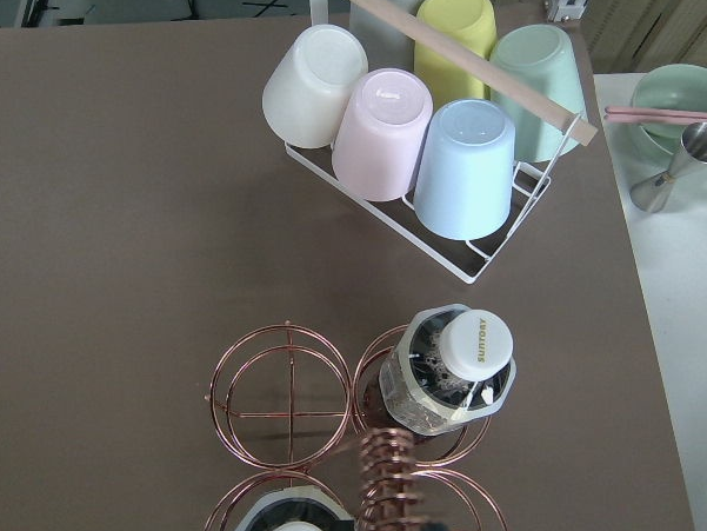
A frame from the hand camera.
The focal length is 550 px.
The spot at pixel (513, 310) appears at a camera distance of 19.2 inches.
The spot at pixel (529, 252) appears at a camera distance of 20.0 inches.
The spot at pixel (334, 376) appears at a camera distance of 18.5 inches.
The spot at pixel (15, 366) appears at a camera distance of 18.7 inches.
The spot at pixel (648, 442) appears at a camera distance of 17.6 inches.
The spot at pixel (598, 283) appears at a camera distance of 19.5 inches.
